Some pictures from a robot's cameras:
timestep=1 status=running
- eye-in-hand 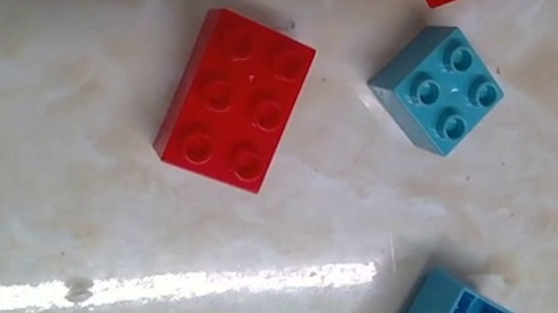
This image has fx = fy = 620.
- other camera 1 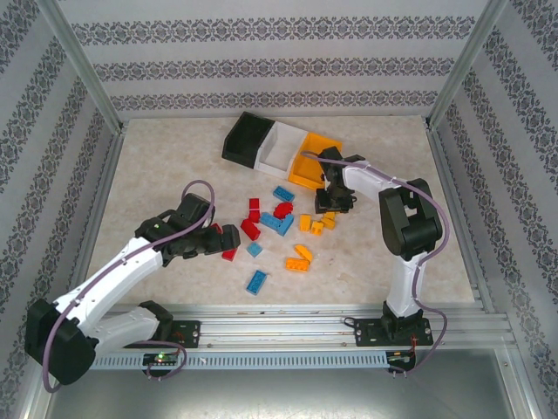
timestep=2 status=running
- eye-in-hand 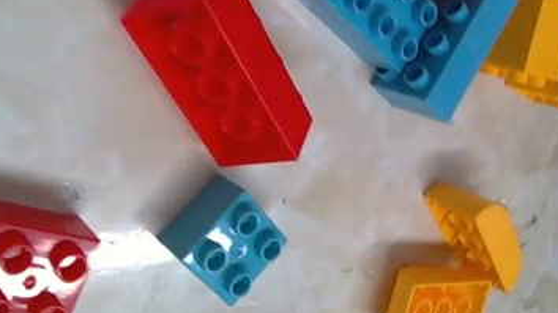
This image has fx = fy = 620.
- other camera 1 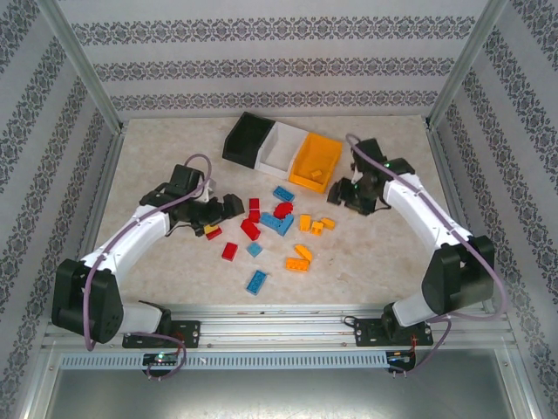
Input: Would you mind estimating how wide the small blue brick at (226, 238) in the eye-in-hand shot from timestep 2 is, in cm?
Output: ~3.6 cm
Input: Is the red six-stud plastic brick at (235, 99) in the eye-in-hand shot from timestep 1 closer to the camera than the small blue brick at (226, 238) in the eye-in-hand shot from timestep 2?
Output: Yep
